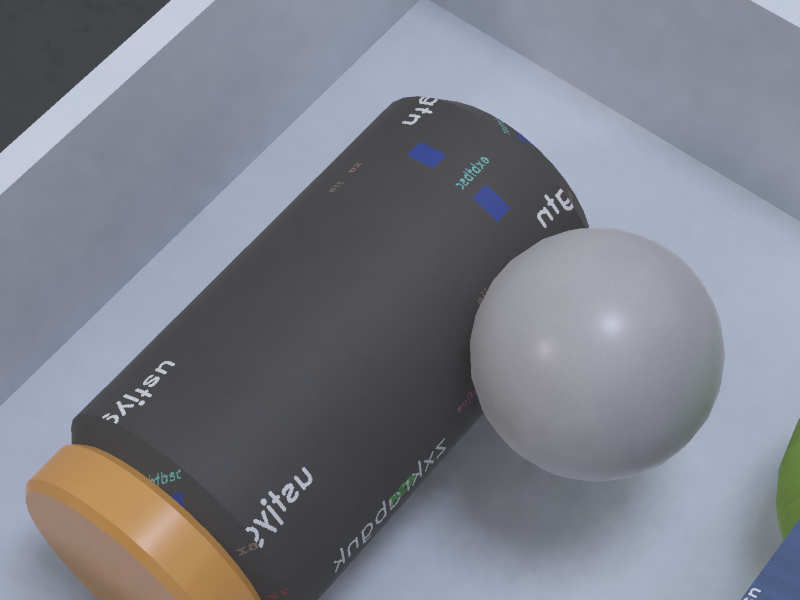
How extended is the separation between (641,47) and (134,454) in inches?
7.37

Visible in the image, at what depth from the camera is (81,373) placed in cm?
50.9

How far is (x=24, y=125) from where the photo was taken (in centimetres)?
55.7

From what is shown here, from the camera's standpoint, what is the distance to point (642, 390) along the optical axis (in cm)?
40.8

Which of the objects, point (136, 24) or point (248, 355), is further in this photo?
point (136, 24)

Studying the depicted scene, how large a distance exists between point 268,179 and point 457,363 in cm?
11.7

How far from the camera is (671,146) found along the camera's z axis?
1.780ft

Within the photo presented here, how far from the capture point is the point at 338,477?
16.86 inches

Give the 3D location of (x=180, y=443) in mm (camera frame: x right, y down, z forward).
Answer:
(-47, 31, 418)

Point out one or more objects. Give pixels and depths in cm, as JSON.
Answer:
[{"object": "ball", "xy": [597, 354], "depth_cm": 40.7}]

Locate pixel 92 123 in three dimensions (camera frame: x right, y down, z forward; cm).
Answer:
(-7.4, -4.2, 46.7)

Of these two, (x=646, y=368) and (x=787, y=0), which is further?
(x=787, y=0)

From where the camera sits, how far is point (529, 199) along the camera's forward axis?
45.7 cm

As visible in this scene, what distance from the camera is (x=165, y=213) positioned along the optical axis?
52.0 cm

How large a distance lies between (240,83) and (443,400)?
0.387 feet

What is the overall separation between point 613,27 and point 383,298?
0.127 m

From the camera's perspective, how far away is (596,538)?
479 mm

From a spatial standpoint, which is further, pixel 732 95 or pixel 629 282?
pixel 732 95
